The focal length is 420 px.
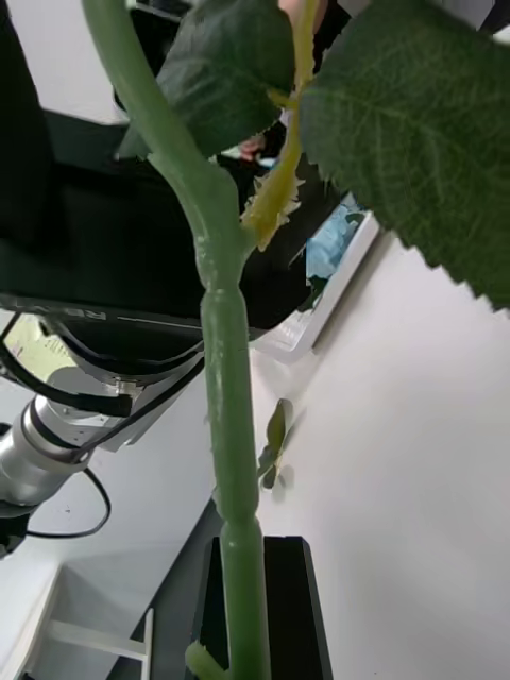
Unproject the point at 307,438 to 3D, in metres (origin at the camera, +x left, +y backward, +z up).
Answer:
(-0.071, -0.514, -0.119)

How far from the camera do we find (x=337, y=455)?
440 millimetres

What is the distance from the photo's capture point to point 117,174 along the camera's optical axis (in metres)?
0.139

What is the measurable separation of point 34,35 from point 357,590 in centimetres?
259.1

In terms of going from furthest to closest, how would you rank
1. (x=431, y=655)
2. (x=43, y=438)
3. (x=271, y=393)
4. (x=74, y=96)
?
(x=74, y=96)
(x=271, y=393)
(x=43, y=438)
(x=431, y=655)

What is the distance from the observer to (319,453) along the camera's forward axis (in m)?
0.474

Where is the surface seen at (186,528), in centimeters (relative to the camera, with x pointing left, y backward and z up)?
(41.8, -275.2, -123.9)

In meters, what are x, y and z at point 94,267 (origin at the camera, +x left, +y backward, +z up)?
(0.050, -0.134, 0.024)

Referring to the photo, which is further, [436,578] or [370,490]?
[370,490]

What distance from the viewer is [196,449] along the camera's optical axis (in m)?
2.623

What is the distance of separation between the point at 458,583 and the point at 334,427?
0.221 metres

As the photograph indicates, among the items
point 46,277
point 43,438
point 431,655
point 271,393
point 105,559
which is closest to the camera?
point 46,277

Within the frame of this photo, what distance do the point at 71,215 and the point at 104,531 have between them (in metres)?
2.898

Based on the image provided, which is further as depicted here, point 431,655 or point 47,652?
point 47,652

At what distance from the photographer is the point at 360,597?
0.326 m

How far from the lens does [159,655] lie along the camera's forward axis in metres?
2.368

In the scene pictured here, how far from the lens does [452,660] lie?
24.4cm

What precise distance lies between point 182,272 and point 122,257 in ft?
0.065

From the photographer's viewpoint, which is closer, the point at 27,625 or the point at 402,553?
the point at 402,553

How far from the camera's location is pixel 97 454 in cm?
247.7

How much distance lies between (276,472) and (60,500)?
2.416 meters

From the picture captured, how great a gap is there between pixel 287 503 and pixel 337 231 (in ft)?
1.162

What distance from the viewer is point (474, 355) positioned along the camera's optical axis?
33.4 cm
